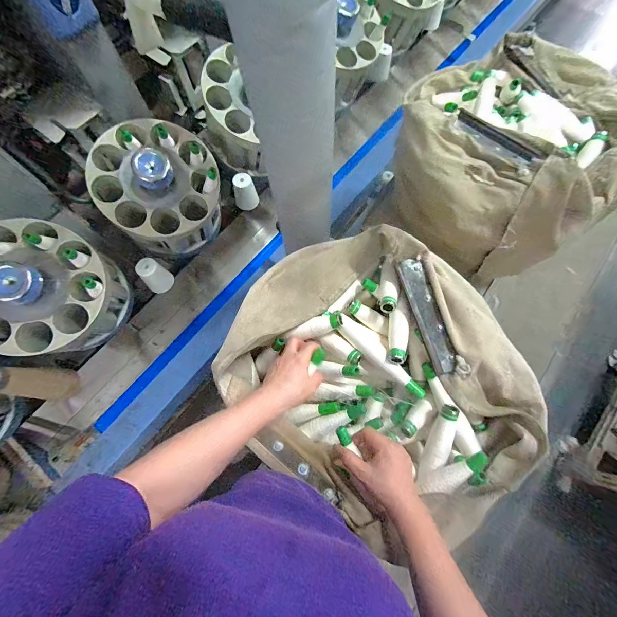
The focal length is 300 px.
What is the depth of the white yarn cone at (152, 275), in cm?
67.7
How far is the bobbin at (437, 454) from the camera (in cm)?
45.5
